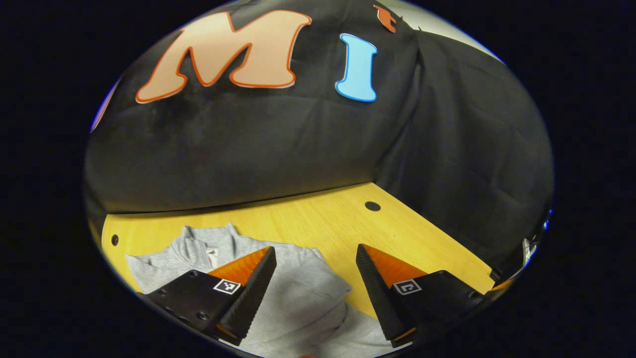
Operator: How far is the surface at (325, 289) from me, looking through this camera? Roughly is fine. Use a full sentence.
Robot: By my estimate, the surface at (325, 289) is 8 inches from the camera.
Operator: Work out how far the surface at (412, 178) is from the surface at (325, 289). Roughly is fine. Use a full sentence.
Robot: The surface at (325, 289) lies at a distance from the surface at (412, 178) of about 28 inches.
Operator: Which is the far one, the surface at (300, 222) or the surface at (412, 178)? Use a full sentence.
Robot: Of the pair the surface at (300, 222) and the surface at (412, 178), the one farther out is the surface at (412, 178).
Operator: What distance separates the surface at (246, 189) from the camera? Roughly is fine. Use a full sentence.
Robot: From the viewpoint of this photo, the surface at (246, 189) is 14 inches away.
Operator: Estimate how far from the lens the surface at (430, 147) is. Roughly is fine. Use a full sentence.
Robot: From the viewpoint of this photo, the surface at (430, 147) is 23 inches away.
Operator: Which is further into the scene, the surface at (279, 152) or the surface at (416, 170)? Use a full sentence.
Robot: Measured from the camera, the farther of the surface at (279, 152) and the surface at (416, 170) is the surface at (416, 170).
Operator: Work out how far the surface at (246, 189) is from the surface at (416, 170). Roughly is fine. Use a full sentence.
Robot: The actual distance between the surface at (246, 189) and the surface at (416, 170) is close to 28 inches.
